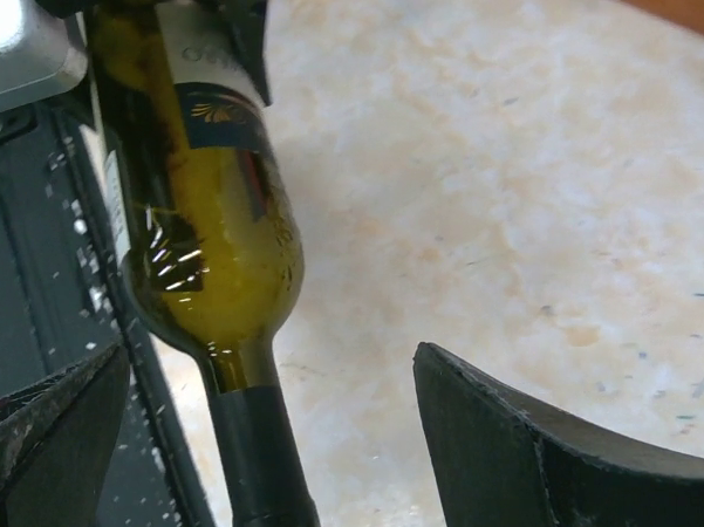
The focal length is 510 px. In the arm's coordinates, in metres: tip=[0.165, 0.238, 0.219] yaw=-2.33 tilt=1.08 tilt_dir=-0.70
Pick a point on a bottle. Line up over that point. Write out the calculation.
Bottle: pixel (206, 233)
Where the gripper would land: (313, 377)
Gap right in the image: about -0.027 m
Gap up in the image: about 0.046 m
Image right, in the arm's axes = (cos(yaw), sin(yaw)) = (cos(-2.33), sin(-2.33)) = (-0.688, -0.725)
Image up, in the arm's axes = (-sin(yaw), cos(yaw)) = (0.725, -0.688)
Move = gap right * image right + gap up * image up = -0.027 * (-0.688, -0.725) + 0.046 * (0.725, -0.688) = (0.052, -0.012) m
New position = tip + move = (0.165, 0.238) + (0.052, -0.012) = (0.217, 0.226) m
Distance to move = sqrt(0.052^2 + (-0.012)^2) = 0.053 m
Lined up before the move (within 0.02 m)? 0.053 >= 0.02, so no
